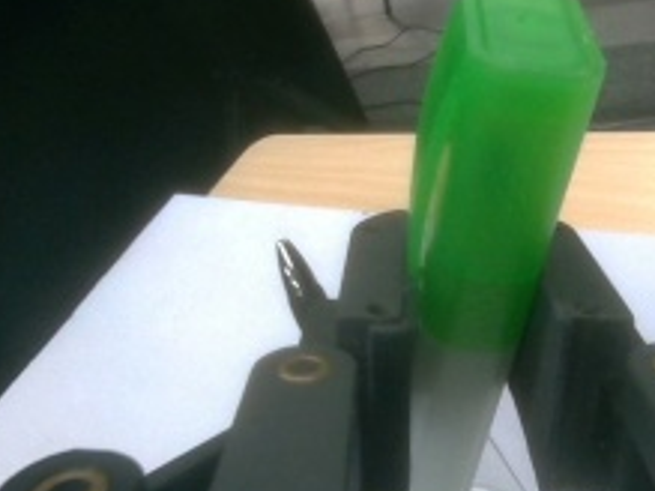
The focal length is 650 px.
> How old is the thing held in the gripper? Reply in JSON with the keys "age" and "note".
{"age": null, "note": "The age can't be told from a photo."}
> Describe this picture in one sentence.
A dark gripper holds an upright object with a translucent green upper part and a greyish-white lower part, above white paper on a light wooden surface.
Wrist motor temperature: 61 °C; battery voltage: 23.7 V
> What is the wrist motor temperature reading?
61 °C
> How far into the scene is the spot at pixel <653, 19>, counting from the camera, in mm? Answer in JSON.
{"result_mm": 1547}
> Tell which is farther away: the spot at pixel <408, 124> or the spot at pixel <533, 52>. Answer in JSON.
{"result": "spot at pixel <408, 124>"}
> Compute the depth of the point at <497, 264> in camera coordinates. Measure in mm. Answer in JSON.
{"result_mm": 78}
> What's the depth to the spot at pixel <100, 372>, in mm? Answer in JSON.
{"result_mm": 421}
